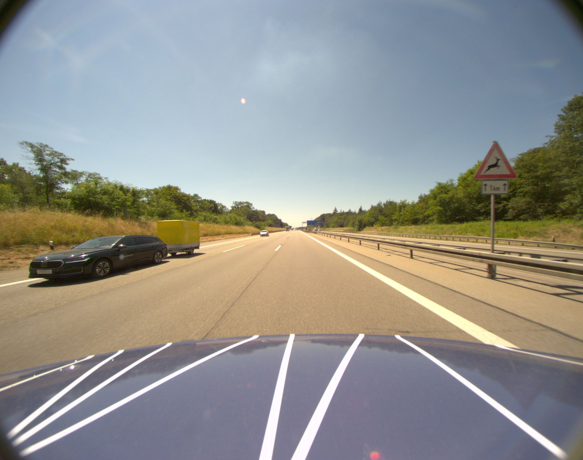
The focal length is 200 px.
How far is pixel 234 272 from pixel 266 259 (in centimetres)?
329

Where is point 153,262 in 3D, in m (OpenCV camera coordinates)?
(-6.52, 1.43, 9.59)

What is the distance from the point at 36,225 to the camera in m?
12.7

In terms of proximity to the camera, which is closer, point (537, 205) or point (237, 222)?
point (537, 205)

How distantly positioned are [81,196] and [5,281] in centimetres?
1421

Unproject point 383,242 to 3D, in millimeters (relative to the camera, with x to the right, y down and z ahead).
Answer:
(5367, 633, 12110)

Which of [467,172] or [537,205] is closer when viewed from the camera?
[537,205]

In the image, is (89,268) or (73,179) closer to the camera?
(89,268)

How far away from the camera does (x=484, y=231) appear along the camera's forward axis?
28.9m

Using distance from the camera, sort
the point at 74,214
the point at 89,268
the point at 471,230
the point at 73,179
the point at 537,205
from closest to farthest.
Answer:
the point at 89,268 → the point at 74,214 → the point at 73,179 → the point at 471,230 → the point at 537,205

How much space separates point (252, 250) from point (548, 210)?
1881 inches

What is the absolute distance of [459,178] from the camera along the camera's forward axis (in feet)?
163

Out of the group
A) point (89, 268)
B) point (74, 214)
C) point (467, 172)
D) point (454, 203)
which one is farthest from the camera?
point (467, 172)

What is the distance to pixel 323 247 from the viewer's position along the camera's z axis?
1702 cm

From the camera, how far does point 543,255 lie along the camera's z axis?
12.5 m

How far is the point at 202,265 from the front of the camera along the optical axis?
976cm

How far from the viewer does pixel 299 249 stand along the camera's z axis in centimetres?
1601

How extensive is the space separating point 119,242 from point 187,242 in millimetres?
4524

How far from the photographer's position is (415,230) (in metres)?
46.5

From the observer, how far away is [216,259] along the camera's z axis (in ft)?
39.0

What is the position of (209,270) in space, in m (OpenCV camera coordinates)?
(-3.48, 1.60, 8.58)

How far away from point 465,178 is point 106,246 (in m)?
63.4

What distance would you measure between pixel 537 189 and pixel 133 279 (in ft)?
176
